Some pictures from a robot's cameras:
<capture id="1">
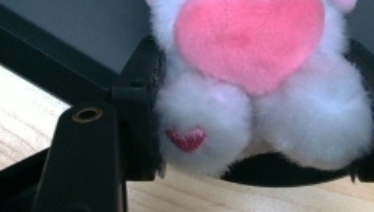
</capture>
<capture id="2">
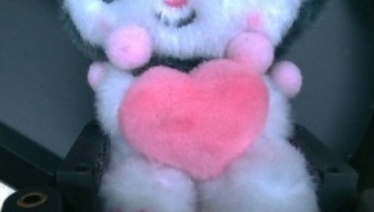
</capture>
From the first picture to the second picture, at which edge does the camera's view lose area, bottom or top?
bottom

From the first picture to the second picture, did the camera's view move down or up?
up

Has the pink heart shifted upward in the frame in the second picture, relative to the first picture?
no

